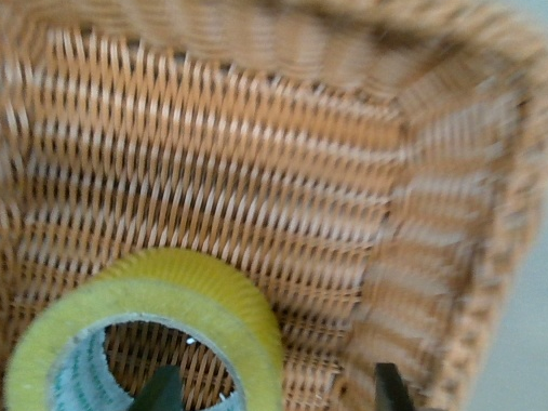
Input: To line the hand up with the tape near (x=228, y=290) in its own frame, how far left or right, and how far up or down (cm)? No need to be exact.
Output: left by 2 centimetres, then up by 3 centimetres
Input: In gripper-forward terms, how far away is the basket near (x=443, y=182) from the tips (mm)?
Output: 19 millimetres
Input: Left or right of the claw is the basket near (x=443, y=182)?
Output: right
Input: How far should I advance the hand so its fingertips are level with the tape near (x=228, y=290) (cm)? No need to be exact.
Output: 2 centimetres
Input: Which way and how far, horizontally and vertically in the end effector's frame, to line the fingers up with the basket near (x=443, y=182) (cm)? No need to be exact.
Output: right by 7 centimetres, then up by 8 centimetres
